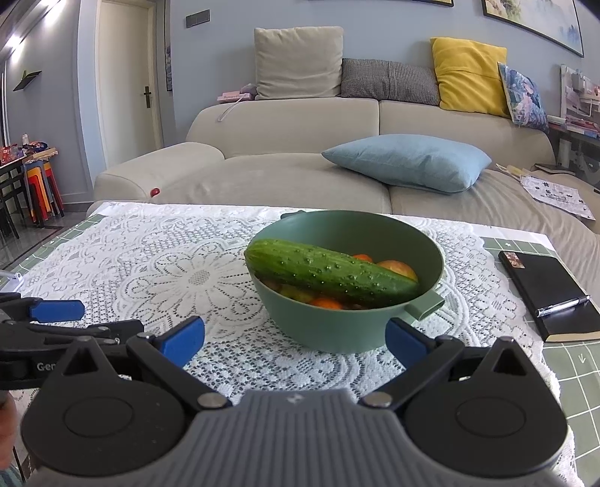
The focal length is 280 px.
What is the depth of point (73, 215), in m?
2.00
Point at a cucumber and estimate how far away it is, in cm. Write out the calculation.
Position in the image: (334, 274)
Endpoints: (326, 295), (337, 252)
Size in pixels = sqrt((337 - 326)**2 + (295 - 252)**2) = 44 px
Physical size ~ 3.7 cm
Distance = focal length * physical size / size in pixels = 280 * 3.7 / 44 = 23.5 cm
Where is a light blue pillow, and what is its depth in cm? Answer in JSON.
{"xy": [398, 159], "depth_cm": 68.4}
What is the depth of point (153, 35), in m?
2.08
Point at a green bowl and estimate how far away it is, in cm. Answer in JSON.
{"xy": [382, 237], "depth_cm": 33.6}
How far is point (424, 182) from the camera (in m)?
0.66
